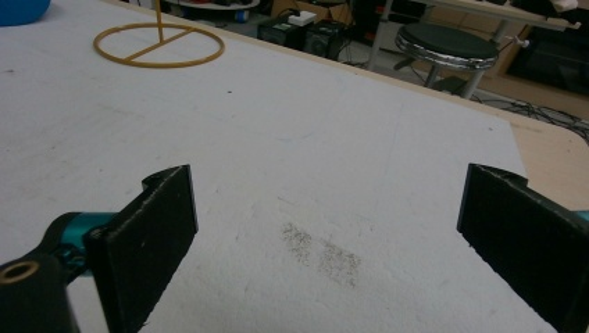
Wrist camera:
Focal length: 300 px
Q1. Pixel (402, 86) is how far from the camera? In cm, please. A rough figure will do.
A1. 41 cm

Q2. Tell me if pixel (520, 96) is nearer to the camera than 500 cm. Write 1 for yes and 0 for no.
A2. 1

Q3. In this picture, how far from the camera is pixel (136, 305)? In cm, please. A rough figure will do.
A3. 6 cm

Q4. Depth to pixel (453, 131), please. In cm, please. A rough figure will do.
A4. 32 cm

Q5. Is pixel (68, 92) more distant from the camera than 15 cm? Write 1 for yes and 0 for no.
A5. 1

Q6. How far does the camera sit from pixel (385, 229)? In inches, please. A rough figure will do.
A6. 8 in

